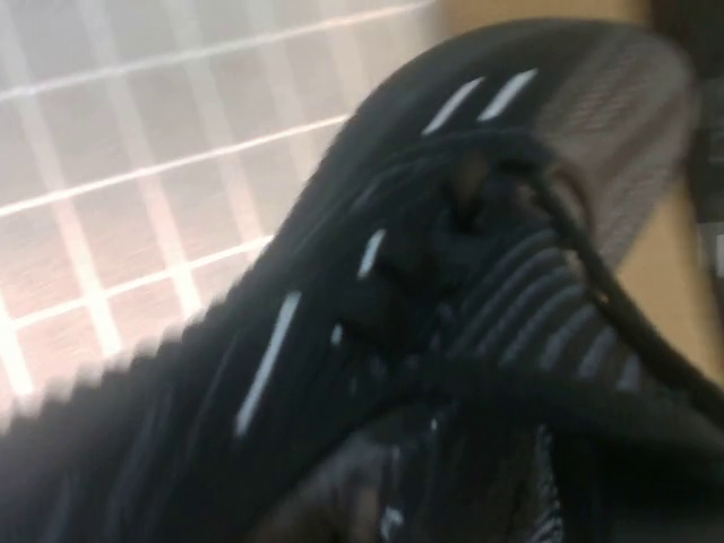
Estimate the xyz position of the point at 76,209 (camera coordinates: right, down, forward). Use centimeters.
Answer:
(-12.6, -3.2, 31.3)

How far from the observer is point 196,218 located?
1.093ft

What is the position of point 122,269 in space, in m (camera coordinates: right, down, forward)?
(-0.107, -0.005, 0.319)

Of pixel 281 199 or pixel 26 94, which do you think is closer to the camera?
pixel 26 94

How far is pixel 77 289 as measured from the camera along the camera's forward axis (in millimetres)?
311

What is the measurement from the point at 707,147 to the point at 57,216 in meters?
0.342

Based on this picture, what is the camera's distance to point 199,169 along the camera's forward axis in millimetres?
335

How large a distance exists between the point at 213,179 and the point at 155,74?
5.6 centimetres

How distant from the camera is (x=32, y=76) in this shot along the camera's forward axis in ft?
1.014

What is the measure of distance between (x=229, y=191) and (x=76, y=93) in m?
0.081

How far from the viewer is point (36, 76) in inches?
12.19

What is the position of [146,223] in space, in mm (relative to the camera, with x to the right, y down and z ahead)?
(-98, -27, 324)

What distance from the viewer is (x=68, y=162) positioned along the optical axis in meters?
0.313

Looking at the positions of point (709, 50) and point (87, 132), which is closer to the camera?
point (87, 132)

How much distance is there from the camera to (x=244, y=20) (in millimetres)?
348

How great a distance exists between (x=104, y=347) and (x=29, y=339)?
31 millimetres

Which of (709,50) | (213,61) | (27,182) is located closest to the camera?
(27,182)

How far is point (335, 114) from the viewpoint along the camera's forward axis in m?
0.364

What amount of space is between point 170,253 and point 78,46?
10.3 centimetres

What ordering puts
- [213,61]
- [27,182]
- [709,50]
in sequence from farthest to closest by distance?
[709,50]
[213,61]
[27,182]

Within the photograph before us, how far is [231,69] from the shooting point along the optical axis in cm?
34.4

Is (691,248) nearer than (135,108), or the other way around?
(135,108)

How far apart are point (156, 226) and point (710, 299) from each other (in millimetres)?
313
